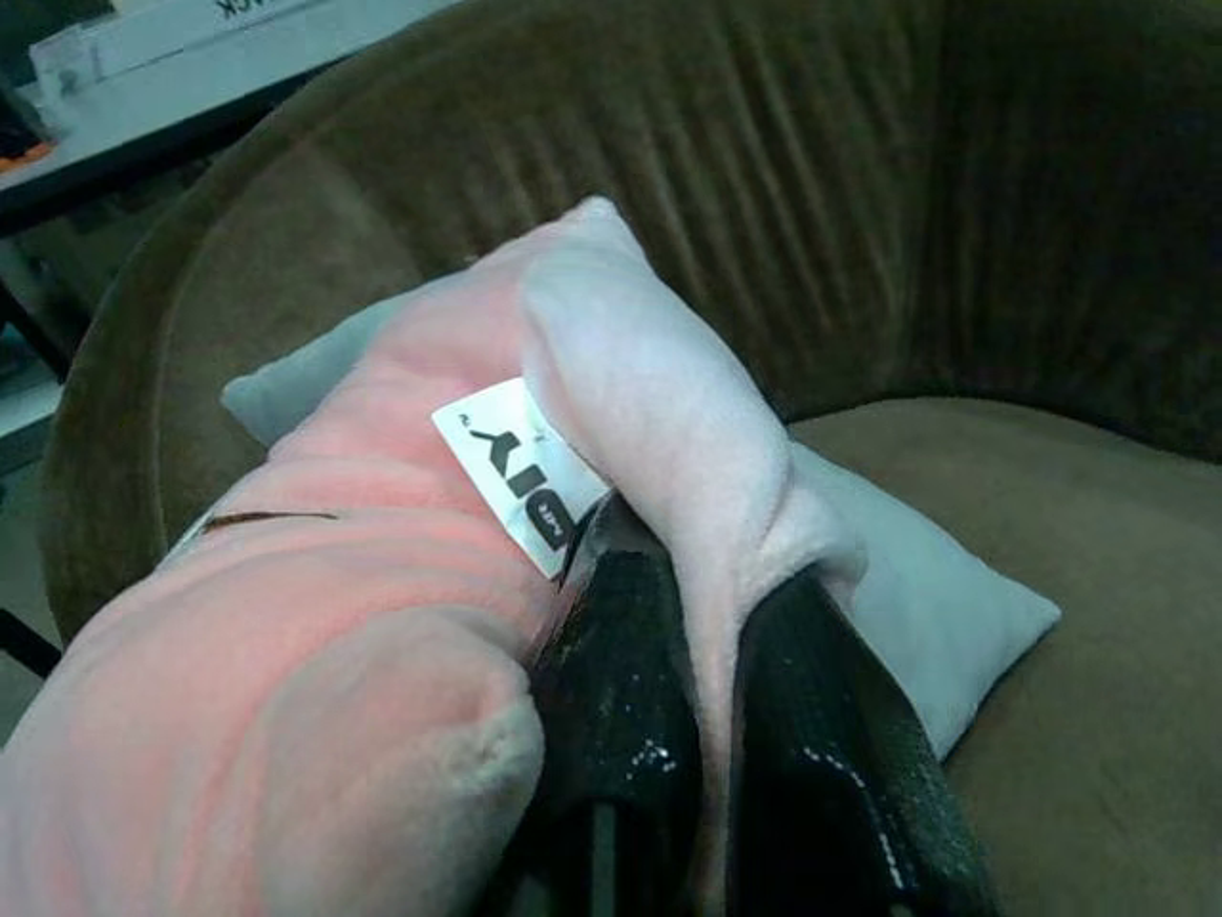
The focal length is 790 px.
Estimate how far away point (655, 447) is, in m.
0.087
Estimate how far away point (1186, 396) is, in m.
0.535
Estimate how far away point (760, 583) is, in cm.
6.8
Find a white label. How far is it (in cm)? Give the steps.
Location: (514, 472)
Endpoints: (485, 503), (563, 440)
Apparent size = √((563 − 485)² + (503 − 440)²) = 100 px
Physical size ≈ 1.4 cm
Distance from the camera = focal length × physical size ÷ apparent size = 790 × 1.4 ÷ 100 = 11.1 cm
